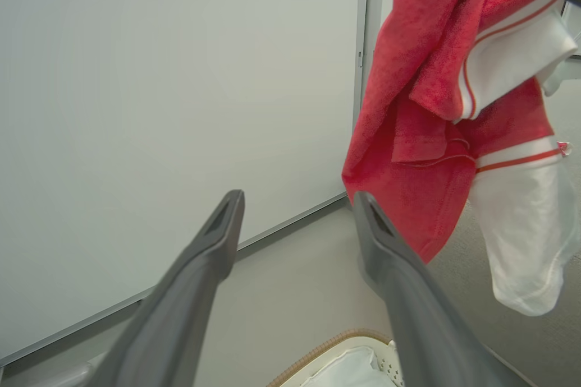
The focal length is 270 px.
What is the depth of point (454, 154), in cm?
19.6
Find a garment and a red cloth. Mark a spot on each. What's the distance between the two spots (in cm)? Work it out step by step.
Garment: pixel (451, 110), depth ≈ 15.0 cm
Red cloth: pixel (414, 152), depth ≈ 19.0 cm
Offset across the image ≈ 1.9 cm
Depth offset = 19.0 − 15.0 = 4.0 cm
Distance = √(offset across the image² + depth offset²) = √(1.9² + 4.0²) = 4.4 cm
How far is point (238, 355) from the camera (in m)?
0.573
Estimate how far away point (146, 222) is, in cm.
57.3
